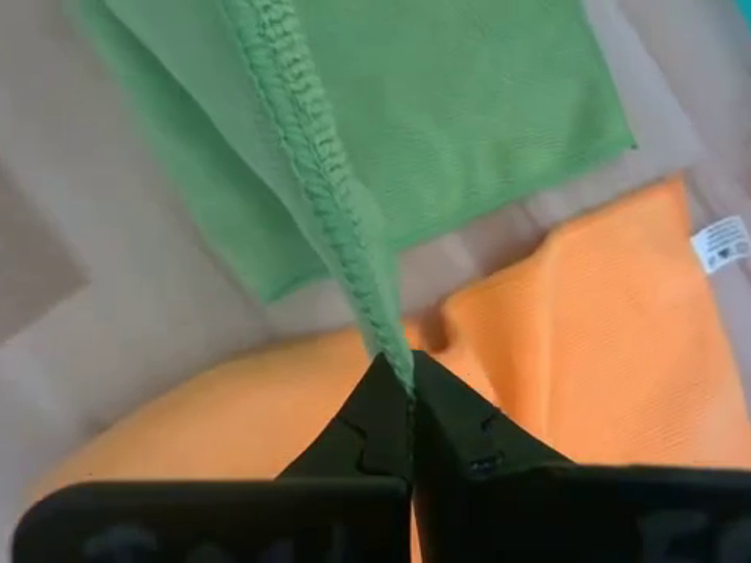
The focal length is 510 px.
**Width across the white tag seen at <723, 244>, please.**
0.020 metres

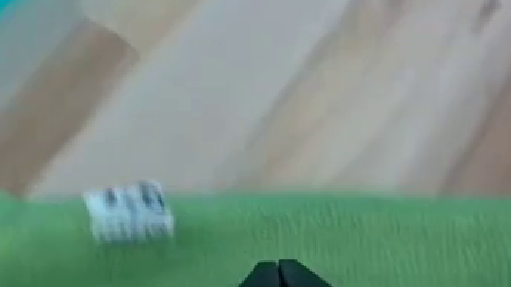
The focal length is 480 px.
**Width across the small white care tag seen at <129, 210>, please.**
0.021 metres

